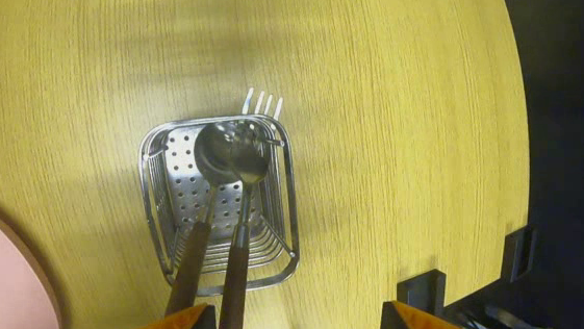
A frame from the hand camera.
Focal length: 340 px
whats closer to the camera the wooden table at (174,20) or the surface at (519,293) The wooden table at (174,20)
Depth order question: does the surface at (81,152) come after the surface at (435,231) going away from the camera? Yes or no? No
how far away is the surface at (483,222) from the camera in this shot 37.4 centimetres
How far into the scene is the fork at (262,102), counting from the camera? 28.0 centimetres
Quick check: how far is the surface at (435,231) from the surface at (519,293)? 80.1 centimetres
